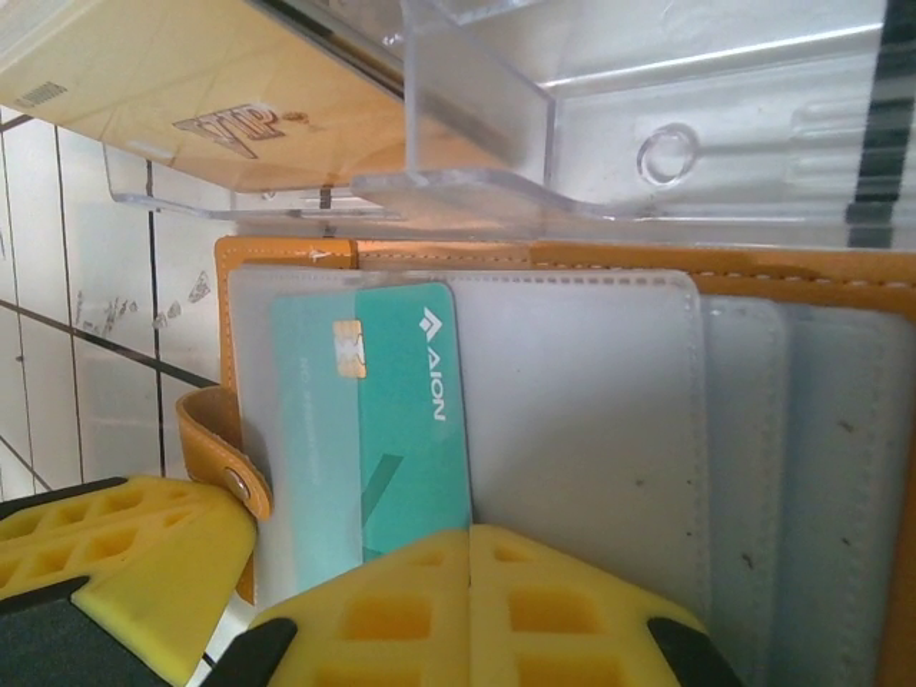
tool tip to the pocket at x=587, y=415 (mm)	35
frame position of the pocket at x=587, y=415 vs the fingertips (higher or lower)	higher
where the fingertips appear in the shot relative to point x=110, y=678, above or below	above
